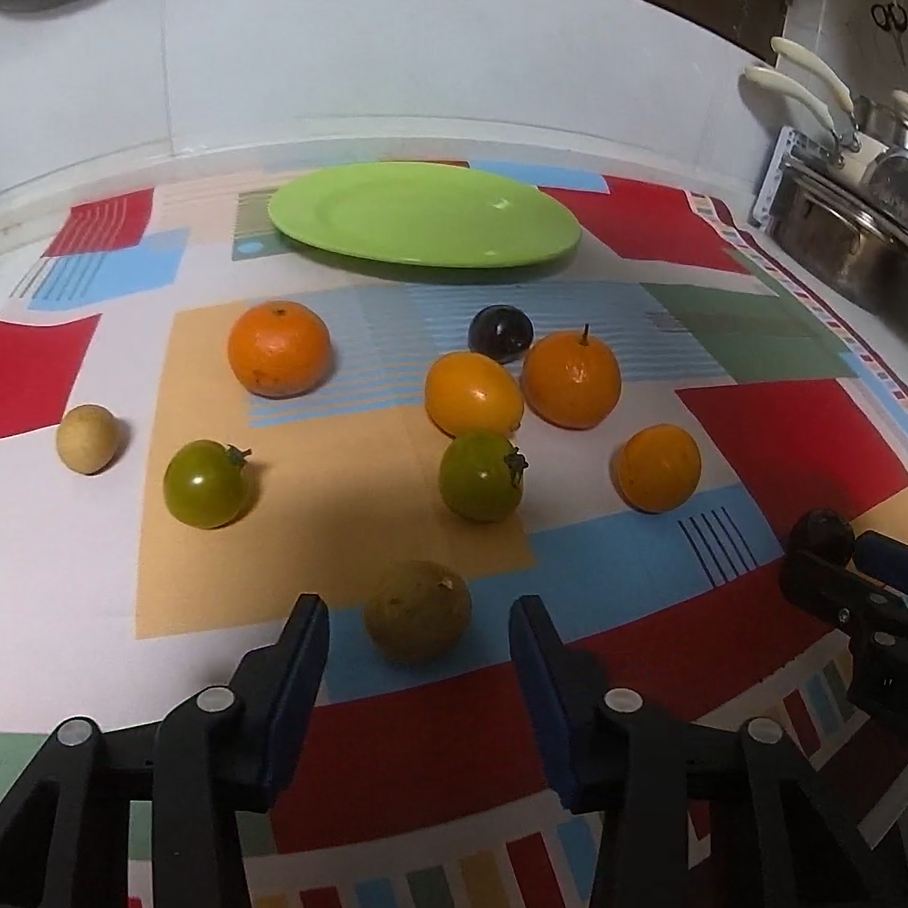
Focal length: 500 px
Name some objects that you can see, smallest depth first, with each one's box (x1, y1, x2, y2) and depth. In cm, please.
1. small beige round fruit: [363, 560, 472, 664], 11.6 cm
2. green tomato: [163, 440, 250, 529], 13.9 cm
3. green tomato: [439, 431, 527, 522], 14.7 cm
4. small beige round fruit: [56, 404, 120, 475], 15.0 cm
5. orange fruit: [614, 423, 702, 514], 15.4 cm
6. orange fruit: [424, 352, 524, 437], 16.7 cm
7. orange fruit: [227, 300, 333, 398], 17.3 cm
8. orange fruit: [521, 324, 621, 430], 17.5 cm
9. green oval plate: [269, 162, 580, 268], 32.4 cm

